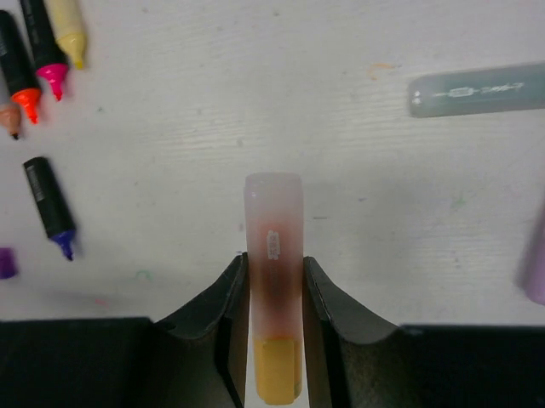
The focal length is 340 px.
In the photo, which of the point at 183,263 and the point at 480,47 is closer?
the point at 480,47

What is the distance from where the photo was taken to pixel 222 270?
0.275 m

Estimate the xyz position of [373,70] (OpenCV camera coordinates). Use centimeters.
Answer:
(6.2, -9.2, 22.0)

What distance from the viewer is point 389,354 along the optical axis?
0.043 metres

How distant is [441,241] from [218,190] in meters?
0.167

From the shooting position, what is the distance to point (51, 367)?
0.030 meters

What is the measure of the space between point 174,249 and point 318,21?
0.207 meters

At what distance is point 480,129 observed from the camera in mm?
208

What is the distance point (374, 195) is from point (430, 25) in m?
0.112

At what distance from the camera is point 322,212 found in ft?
0.802

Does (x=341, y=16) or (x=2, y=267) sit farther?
(x=2, y=267)

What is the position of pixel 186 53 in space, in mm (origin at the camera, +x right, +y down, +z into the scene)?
(-71, -119, 254)

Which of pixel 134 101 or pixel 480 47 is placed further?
pixel 134 101

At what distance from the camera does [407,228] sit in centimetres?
23.0

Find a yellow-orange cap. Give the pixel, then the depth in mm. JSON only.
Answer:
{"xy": [277, 370], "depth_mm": 153}

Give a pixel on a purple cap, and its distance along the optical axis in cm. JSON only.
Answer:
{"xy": [7, 262], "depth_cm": 33.4}

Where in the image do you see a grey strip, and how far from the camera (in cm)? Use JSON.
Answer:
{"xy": [477, 89], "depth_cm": 19.4}

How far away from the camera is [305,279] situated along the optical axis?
12.4 centimetres

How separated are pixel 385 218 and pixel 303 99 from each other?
10.1cm

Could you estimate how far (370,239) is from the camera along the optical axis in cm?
23.8
